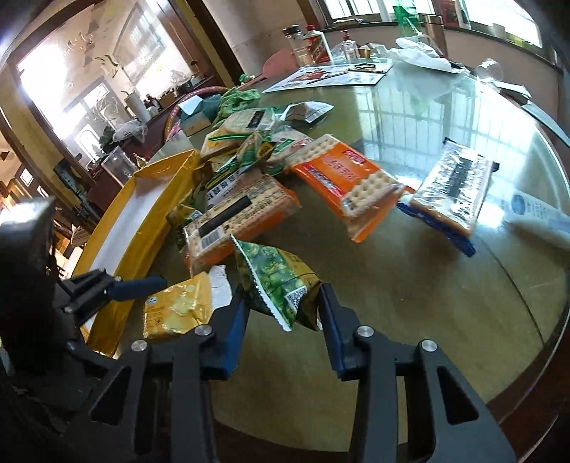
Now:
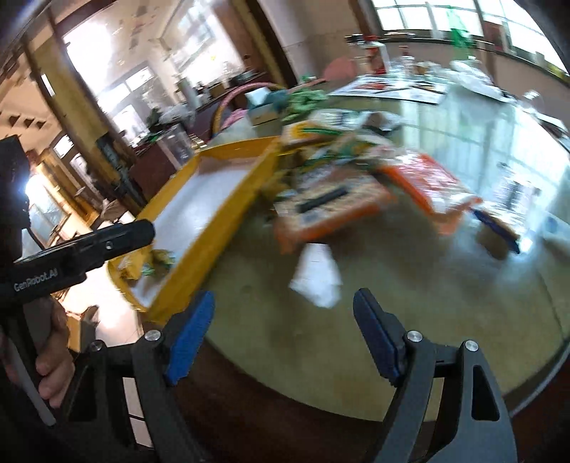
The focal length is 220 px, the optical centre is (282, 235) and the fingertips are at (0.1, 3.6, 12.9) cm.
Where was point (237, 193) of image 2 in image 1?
[149, 220]
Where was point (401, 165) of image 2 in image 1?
[309, 162]
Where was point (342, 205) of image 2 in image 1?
[240, 220]
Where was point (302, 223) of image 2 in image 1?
[203, 246]
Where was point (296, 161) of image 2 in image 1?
[207, 174]
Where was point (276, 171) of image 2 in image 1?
[191, 188]
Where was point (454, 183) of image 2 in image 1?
[373, 175]
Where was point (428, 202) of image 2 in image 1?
[338, 202]
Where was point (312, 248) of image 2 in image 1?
[214, 272]
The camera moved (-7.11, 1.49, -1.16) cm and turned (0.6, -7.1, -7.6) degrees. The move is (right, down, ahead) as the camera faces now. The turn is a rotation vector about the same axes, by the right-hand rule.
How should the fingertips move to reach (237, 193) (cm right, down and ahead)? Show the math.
In image 1: (149, 220)
Lens distortion: too large to triangulate
Depth by eye ≈ 26.3 cm
Right of the camera ≈ -5.6 cm
Down from the camera ≈ -5.1 cm
From the fingertips = (right, down, depth) − fingertips = (-5.6, -5.1, 26.3) − (0.1, 3.6, 12.9) = (-5.7, -8.7, 13.4) cm
Between the fingers? no
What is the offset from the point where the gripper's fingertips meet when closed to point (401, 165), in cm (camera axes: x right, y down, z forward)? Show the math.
In image 1: (309, 162)
Lens distortion: too large to triangulate
Depth by eye ≈ 20.9 cm
Right of the camera ≈ 13.2 cm
Down from the camera ≈ -7.7 cm
From the fingertips = (right, down, depth) − fingertips = (13.2, -7.7, 20.9) − (0.1, 3.6, 12.9) = (13.1, -11.3, 8.0) cm
Between the fingers? no
